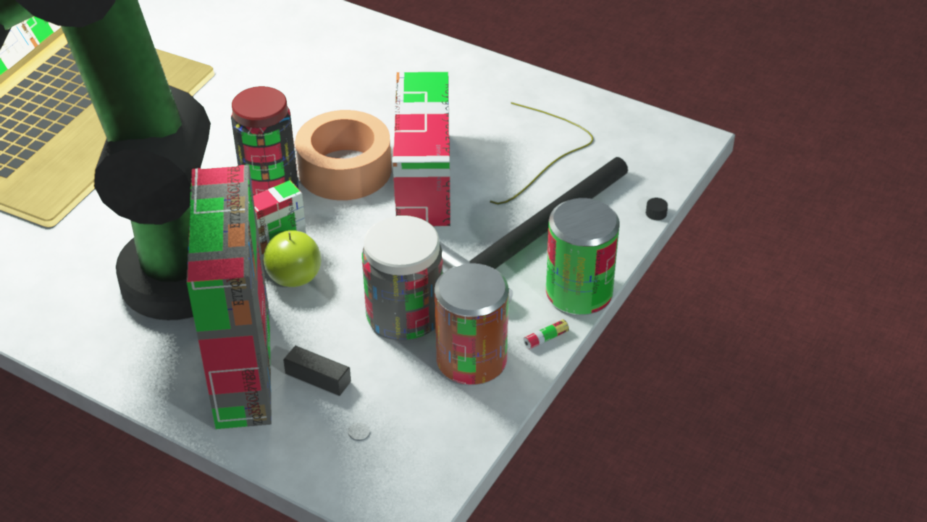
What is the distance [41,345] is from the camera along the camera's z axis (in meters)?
1.478

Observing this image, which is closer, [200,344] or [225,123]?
[200,344]

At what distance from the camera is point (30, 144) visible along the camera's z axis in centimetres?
170.3

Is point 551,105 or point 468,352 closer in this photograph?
point 468,352

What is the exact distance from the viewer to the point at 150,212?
1408 mm

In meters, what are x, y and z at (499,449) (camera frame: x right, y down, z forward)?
(0.035, 0.186, 1.375)

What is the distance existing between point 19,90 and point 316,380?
2.124 ft

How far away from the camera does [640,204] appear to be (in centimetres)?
164.0

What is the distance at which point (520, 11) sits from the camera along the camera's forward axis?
3440 millimetres

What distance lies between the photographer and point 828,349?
8.585 ft

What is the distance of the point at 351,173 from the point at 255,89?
14.6cm

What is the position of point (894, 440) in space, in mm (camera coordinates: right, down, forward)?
(761, 316, 2459)

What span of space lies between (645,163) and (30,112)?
0.771 meters

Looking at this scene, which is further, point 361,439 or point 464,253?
point 464,253

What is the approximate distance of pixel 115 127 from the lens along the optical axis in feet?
4.453

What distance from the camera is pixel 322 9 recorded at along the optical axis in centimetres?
194.0

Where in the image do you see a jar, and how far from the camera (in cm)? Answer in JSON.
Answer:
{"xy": [401, 276], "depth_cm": 141.6}

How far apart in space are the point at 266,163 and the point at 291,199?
0.259ft
